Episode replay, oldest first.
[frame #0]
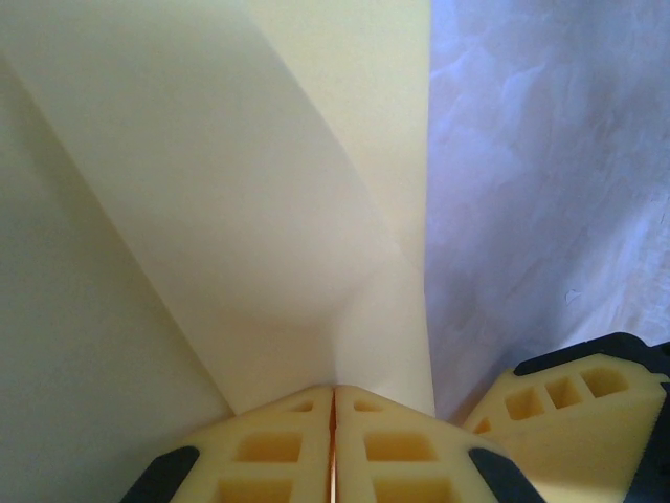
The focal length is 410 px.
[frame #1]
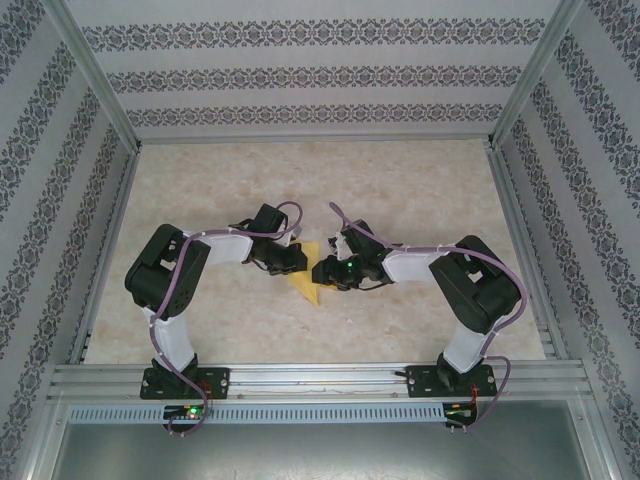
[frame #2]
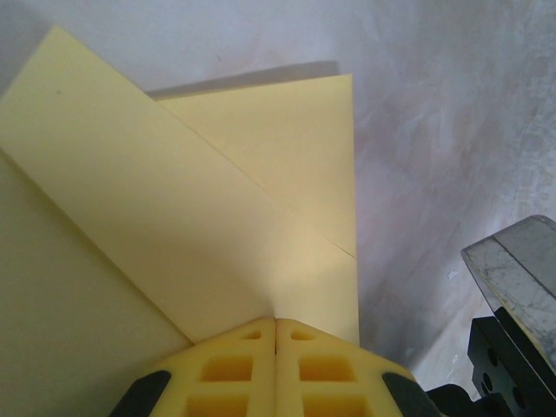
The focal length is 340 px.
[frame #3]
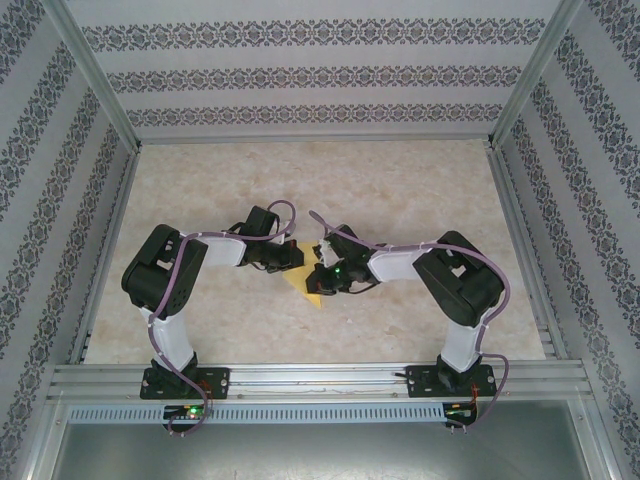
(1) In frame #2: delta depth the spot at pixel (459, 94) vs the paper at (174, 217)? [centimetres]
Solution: The spot at pixel (459, 94) is farther by 8.7 centimeters.
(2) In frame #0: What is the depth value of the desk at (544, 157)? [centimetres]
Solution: That's 12.8 centimeters.
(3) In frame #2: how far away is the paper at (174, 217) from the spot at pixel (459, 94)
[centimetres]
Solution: 14.9 centimeters
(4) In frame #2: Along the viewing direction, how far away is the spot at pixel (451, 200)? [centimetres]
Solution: 17.2 centimeters, roughly.
